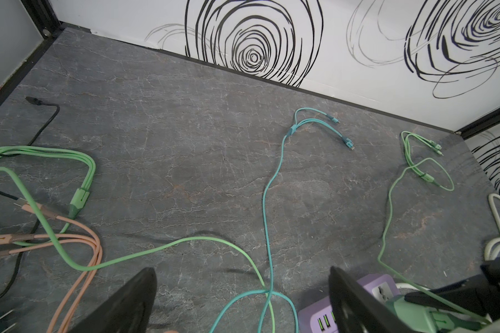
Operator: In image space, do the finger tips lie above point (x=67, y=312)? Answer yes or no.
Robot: yes
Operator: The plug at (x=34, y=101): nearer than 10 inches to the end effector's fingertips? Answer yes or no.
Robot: no
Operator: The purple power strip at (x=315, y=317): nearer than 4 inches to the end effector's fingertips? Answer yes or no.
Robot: no
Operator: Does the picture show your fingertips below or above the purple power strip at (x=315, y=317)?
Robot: above
